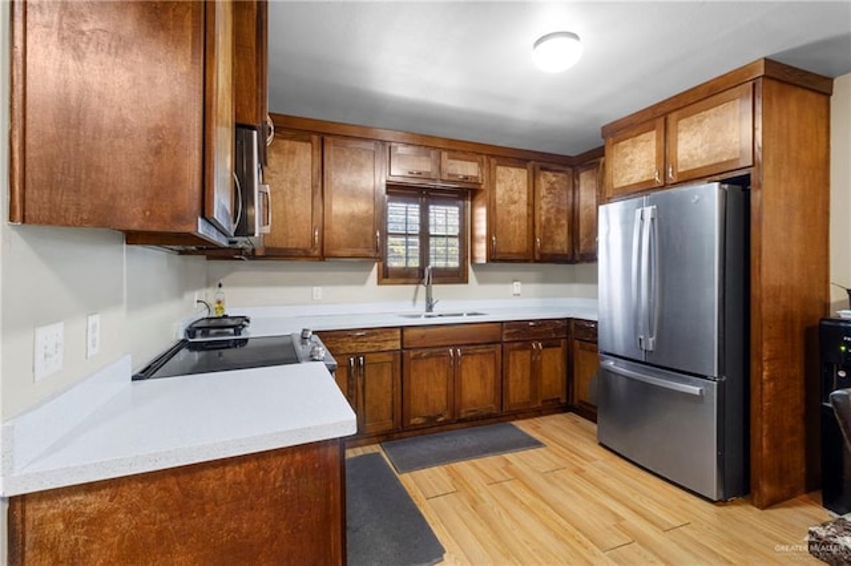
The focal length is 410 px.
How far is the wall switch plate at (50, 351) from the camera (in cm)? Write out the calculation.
Opposite edges: (48, 324), (47, 377)
Real size ≈ 11.4 cm
Size in the image = √((48 − 47)² + (377 − 324)²) = 53 px
Distance = focal length × real size ÷ size in the image = 410 × 11.4 ÷ 53 = 88.2 cm
